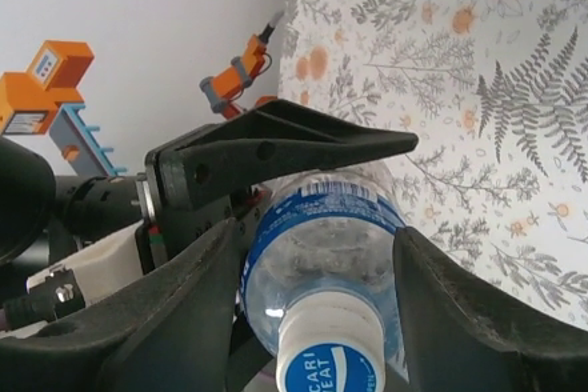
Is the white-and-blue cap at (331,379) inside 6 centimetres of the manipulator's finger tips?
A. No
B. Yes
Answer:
B.
